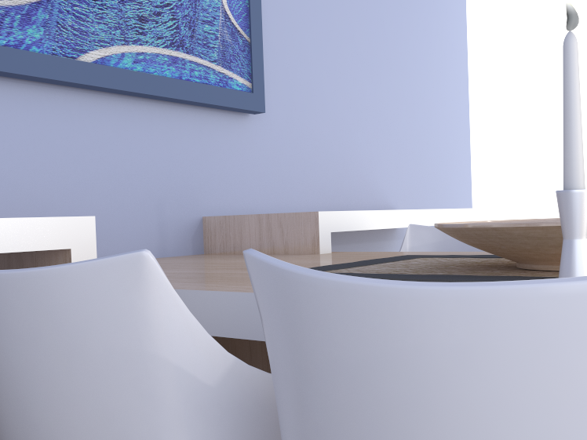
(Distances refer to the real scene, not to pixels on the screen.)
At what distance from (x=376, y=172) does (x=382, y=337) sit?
267 centimetres

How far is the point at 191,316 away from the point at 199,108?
1559 millimetres

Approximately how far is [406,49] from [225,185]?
4.89ft

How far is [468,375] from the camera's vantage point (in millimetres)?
472

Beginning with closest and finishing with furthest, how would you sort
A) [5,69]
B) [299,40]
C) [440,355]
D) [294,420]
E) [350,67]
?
[440,355] < [294,420] < [5,69] < [299,40] < [350,67]

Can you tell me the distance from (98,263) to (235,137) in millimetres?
1675

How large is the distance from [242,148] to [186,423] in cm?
171

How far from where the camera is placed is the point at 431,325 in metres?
0.48

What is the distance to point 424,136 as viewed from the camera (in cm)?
354

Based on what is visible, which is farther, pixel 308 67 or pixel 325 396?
pixel 308 67

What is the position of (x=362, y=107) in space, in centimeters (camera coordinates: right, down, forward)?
(30, -49, 307)

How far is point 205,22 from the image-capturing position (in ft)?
7.21

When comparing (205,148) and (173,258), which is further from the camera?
(205,148)

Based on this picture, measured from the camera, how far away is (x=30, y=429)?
0.85 metres

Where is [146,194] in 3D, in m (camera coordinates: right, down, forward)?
(-0.44, -0.08, 2.07)

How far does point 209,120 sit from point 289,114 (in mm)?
436

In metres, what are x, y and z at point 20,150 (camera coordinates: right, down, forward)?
(-0.69, -0.18, 1.75)

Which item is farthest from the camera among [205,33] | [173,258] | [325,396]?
[205,33]

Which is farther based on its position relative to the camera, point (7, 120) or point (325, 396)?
point (7, 120)

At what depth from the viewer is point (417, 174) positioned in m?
3.46

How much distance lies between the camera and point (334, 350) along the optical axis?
21.7 inches

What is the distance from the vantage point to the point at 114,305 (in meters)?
0.76

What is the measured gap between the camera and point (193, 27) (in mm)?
2157
